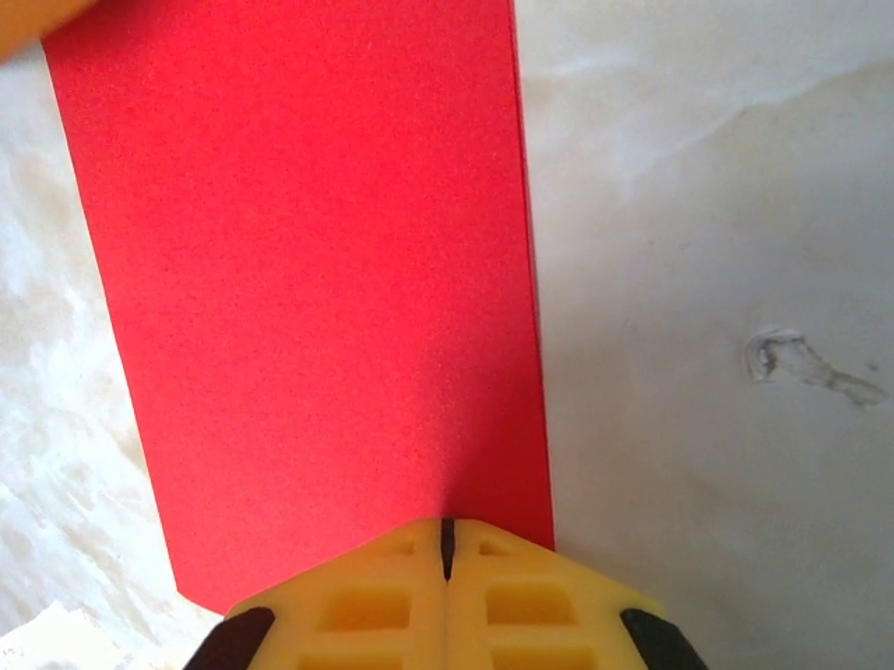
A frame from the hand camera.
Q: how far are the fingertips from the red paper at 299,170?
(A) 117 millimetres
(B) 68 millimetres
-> (B)
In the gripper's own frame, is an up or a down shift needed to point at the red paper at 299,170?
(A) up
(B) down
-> (A)
